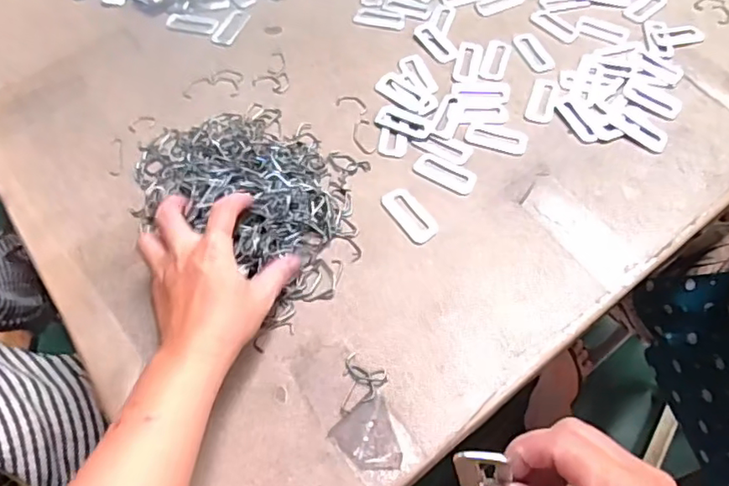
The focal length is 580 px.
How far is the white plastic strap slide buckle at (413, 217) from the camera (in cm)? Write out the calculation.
Endpoints: (390, 191), (430, 240)
Real size: about 5.7 cm
Apparent size = sqrt((430 - 390)^2 + (240 - 191)^2) = 63 px
Depth = focal length * real size / apparent size = 580 * 5.7 / 63 = 52.5 cm
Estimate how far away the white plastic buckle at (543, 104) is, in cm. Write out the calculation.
Endpoints: (549, 79), (536, 123)
Real size: about 4.7 cm
Apparent size = sqrt((549 - 536)^2 + (123 - 79)^2) = 46 px
Depth = focal length * real size / apparent size = 580 * 4.7 / 46 = 59.3 cm
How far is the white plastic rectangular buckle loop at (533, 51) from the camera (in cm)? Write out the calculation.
Endpoints: (518, 35), (547, 71)
Real size: about 5.2 cm
Apparent size = sqrt((547 - 518)^2 + (71 - 35)^2) = 46 px
Depth = focal length * real size / apparent size = 580 * 5.2 / 46 = 65.6 cm
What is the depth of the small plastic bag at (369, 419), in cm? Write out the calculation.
Endpoints: (349, 355), (372, 470)
Real size: about 8.8 cm
Apparent size = sqrt((372 - 349)^2 + (470 - 355)^2) = 117 px
Depth = focal length * real size / apparent size = 580 * 8.8 / 117 = 43.6 cm
